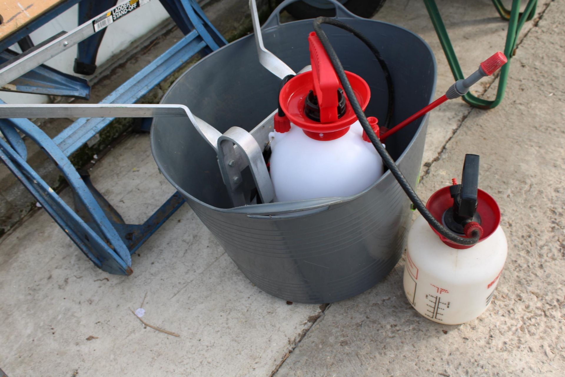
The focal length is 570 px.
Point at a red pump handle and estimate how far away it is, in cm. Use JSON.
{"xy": [324, 80], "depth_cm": 95.7}
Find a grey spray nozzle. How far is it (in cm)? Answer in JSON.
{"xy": [476, 76], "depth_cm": 92.4}
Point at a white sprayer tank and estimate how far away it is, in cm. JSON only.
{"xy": [321, 135], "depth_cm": 106.5}
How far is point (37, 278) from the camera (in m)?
1.471
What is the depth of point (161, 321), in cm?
134.6
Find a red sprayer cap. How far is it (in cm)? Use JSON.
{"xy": [321, 97], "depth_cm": 97.4}
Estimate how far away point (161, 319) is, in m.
1.350
